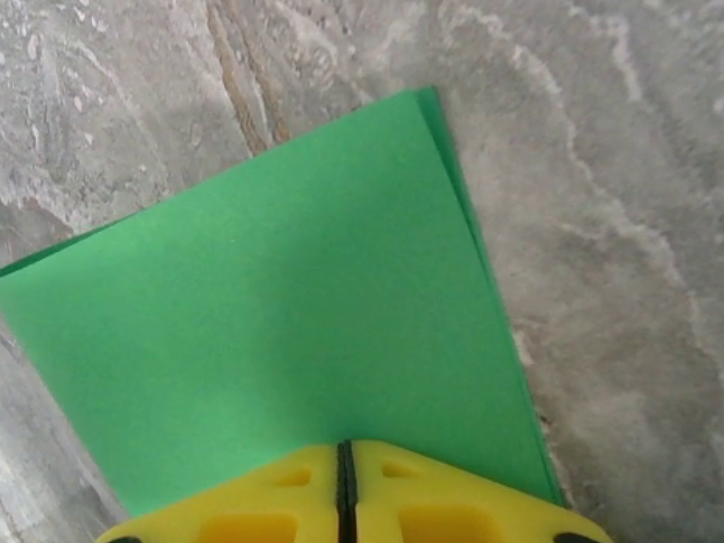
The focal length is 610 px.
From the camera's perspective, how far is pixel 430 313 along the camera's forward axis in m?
0.08

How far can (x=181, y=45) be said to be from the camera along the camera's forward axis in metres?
0.09

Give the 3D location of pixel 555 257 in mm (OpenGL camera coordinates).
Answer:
(21, 2, -67)

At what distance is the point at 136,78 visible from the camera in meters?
0.10

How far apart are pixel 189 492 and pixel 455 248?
75 millimetres

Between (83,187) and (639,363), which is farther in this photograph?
(83,187)

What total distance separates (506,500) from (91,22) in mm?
102

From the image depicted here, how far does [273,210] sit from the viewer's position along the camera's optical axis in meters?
0.08

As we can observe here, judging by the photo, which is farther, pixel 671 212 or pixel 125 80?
pixel 125 80

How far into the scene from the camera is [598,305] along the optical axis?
6.5 centimetres

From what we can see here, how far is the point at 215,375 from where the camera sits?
10.0cm

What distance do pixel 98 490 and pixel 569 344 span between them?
0.467 ft

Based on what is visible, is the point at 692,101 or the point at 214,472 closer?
the point at 692,101

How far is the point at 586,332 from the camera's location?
0.220ft

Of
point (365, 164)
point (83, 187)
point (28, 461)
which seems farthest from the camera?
point (28, 461)

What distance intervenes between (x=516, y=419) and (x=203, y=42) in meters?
0.07

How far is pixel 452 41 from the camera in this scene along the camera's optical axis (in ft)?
0.22

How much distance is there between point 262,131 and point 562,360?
51 mm

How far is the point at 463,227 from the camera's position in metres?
0.07

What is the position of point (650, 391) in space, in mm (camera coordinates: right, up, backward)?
(30, -12, -65)

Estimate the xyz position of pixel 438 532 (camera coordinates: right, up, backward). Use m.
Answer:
(0.009, -0.031, -0.074)

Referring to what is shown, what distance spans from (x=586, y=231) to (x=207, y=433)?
0.07m

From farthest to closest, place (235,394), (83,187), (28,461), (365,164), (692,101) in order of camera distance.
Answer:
(28,461)
(83,187)
(235,394)
(365,164)
(692,101)
